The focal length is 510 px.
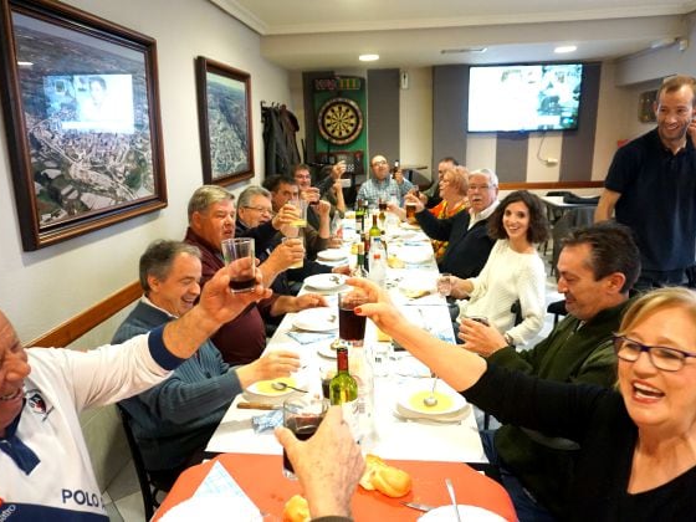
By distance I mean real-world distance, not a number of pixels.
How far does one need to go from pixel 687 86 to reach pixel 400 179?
4.17 metres

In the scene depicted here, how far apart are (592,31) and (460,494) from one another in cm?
573

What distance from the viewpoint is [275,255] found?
2.22 meters

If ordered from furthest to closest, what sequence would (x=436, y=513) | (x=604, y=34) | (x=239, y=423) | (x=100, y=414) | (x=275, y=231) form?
(x=604, y=34), (x=275, y=231), (x=100, y=414), (x=239, y=423), (x=436, y=513)

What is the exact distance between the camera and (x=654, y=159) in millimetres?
2683

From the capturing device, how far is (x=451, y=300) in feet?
12.1

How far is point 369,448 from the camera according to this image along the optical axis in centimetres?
137

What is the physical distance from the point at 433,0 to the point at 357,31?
3.80ft

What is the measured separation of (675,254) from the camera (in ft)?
9.02

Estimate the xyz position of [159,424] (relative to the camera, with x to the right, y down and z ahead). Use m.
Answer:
(-0.62, 0.54, 1.64)

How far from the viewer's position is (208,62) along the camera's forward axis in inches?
159

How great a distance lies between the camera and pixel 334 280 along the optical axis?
2993mm

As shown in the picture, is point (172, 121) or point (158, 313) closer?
point (158, 313)

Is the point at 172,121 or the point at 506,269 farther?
the point at 172,121

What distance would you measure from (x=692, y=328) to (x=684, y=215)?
2.03 m

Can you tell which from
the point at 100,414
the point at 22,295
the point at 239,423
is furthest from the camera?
the point at 100,414

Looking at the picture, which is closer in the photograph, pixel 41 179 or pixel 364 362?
pixel 364 362

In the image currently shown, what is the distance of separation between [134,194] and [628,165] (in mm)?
2719

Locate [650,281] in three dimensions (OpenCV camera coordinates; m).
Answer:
(1.66, 0.11, 2.83)

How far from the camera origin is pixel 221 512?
1077 mm

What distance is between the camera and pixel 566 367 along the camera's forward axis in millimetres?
1577

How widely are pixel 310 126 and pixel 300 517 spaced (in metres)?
7.09

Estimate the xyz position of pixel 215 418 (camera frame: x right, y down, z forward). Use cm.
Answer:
(-46, 55, 176)
